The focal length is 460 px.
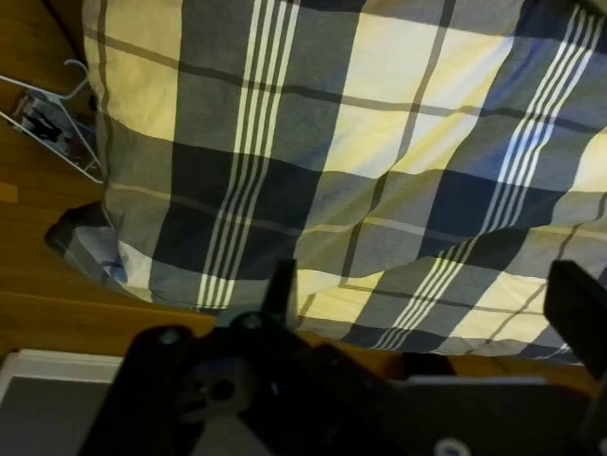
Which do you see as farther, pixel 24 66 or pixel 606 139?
pixel 24 66

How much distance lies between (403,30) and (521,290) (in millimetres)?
407

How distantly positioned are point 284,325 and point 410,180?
0.417m

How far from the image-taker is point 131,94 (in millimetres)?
461

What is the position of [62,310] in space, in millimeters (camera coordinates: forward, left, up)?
(1595, 799, -273)

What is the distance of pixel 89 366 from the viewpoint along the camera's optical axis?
1.731 m

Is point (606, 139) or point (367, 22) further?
point (606, 139)

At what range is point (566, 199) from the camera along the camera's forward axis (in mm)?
540

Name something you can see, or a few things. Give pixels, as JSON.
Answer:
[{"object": "white hanger", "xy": [57, 100]}]

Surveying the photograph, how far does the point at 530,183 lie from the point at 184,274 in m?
0.414

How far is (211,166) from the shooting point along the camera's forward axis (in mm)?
502

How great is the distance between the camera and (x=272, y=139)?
479 millimetres

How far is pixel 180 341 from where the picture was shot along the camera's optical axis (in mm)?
108

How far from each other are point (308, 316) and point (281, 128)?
0.929 ft

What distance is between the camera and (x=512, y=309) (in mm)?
662

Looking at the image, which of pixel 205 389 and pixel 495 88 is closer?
pixel 205 389

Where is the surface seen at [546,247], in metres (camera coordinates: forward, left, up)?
(0.596, -0.322, -0.026)

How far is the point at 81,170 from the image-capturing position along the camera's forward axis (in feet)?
4.124
